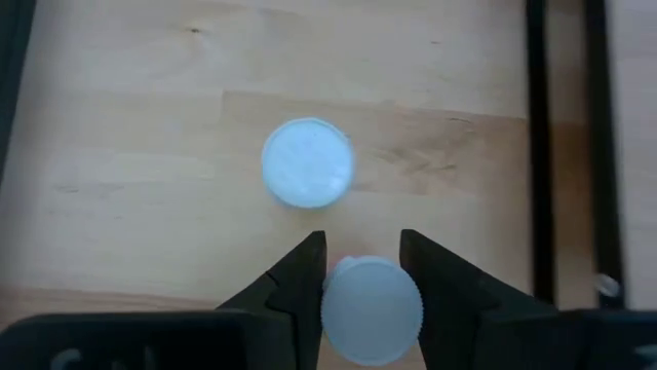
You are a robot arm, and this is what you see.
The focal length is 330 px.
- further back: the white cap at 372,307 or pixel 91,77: pixel 91,77
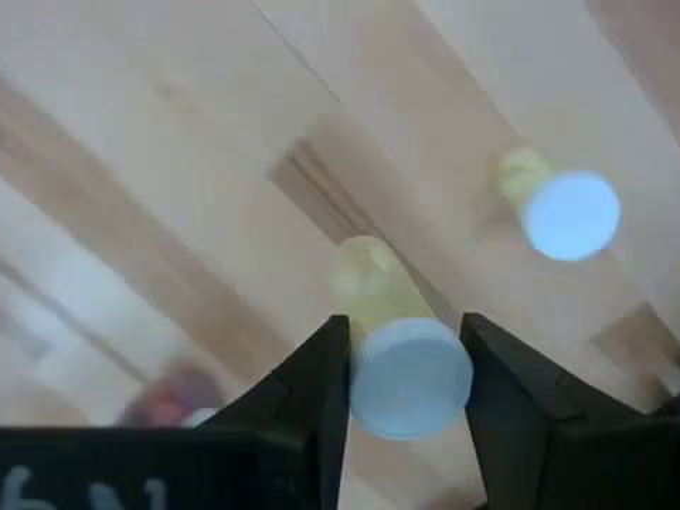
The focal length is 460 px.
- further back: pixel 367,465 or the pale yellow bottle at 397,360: pixel 367,465
